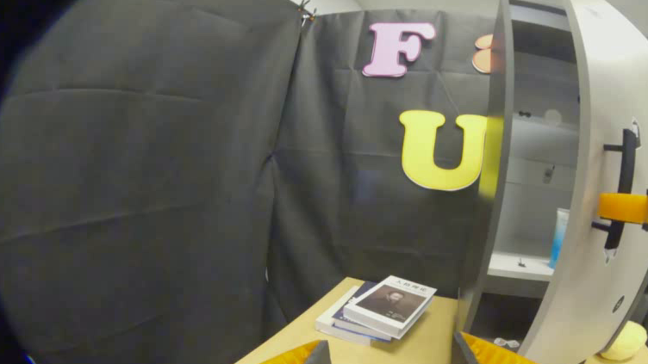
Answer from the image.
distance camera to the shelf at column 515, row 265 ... 423 millimeters
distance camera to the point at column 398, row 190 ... 989 millimeters
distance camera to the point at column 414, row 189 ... 963 millimeters
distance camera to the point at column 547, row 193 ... 588 millimeters
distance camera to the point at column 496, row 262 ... 447 millimeters
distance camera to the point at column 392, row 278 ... 842 millimeters
